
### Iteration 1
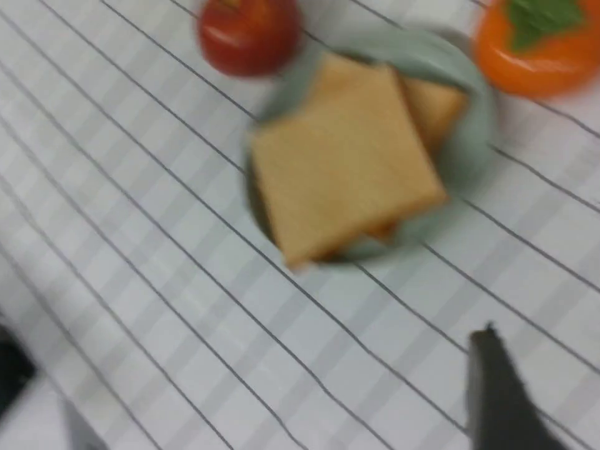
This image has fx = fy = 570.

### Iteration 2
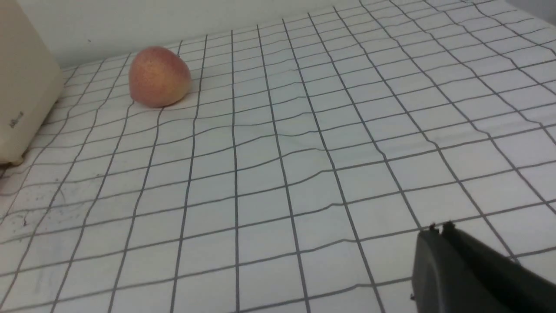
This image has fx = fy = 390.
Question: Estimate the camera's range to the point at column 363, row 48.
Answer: 21.9 in

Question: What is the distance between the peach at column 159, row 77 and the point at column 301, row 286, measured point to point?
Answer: 13.1 in

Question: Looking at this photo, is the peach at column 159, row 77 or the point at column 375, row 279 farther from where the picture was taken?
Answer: the peach at column 159, row 77

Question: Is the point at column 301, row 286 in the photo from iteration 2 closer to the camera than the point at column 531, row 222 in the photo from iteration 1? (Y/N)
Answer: Y

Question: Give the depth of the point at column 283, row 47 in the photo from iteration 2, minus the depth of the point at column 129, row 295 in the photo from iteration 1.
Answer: 4.6 in

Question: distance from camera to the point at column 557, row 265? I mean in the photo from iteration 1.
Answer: 13.6 in

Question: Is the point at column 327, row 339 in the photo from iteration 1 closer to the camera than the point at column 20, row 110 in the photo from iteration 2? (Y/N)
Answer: Y

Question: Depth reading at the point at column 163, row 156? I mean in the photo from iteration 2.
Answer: 17.4 in

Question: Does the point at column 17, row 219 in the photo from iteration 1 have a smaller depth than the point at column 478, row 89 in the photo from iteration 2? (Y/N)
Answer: N

